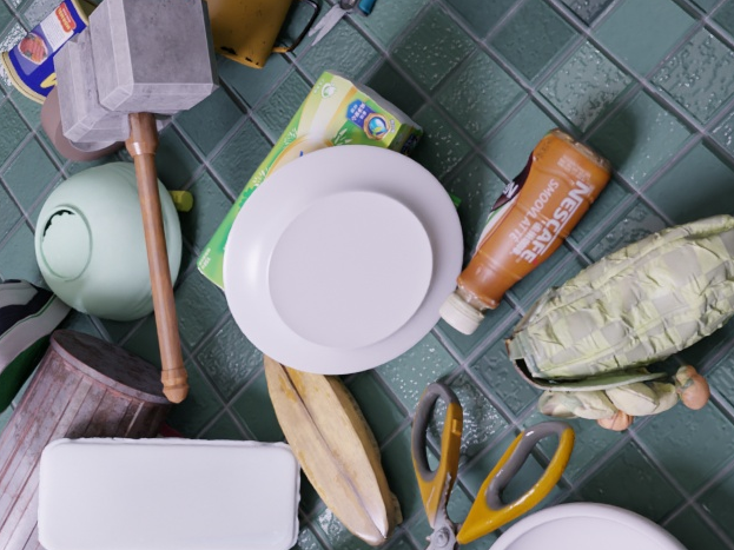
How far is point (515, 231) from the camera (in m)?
0.785
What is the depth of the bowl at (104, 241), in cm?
98.4
